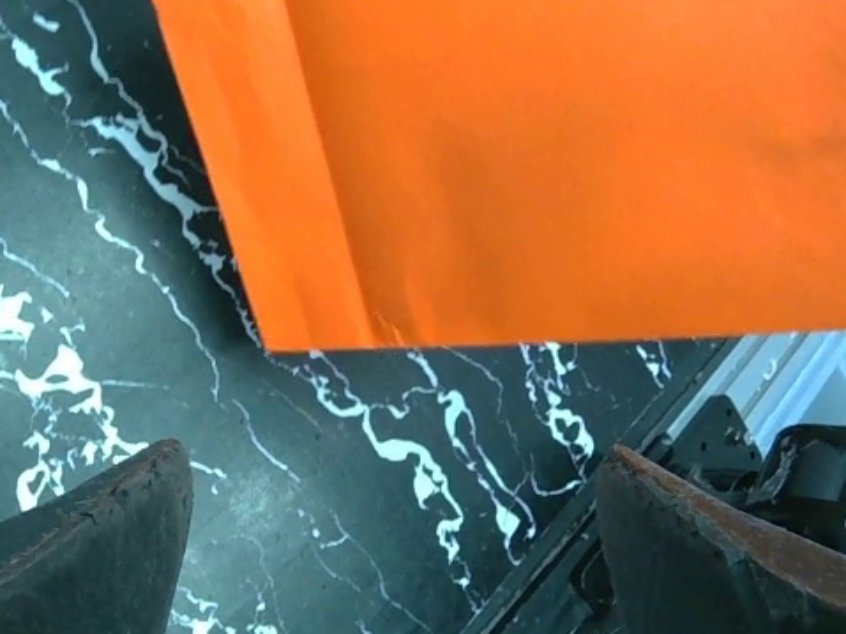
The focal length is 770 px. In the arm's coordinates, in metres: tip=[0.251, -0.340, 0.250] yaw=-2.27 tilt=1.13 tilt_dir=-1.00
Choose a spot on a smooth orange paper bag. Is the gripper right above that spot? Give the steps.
Smooth orange paper bag: at (574, 136)
Spot straight below the gripper: (120, 475)
Error right in the image ≈ 0.088 m
Error up in the image ≈ 0.104 m
Image right, in the arm's axes = (cos(yaw), sin(yaw)) = (cos(-2.27), sin(-2.27)) = (-0.644, -0.765)
Image up, in the arm's axes = (-sin(yaw), cos(yaw)) = (0.765, -0.644)
Move = error right · image right + error up · image up = 0.088 · (-0.644, -0.765) + 0.104 · (0.765, -0.644) = (0.023, -0.134) m
New position = tip + move = (0.251, -0.340) + (0.023, -0.134) = (0.274, -0.474) m
Length of the move = √(0.023² + (-0.134)²) = 0.136 m
Lined up (within 0.02 m)? 0.136 ≥ 0.02, so no
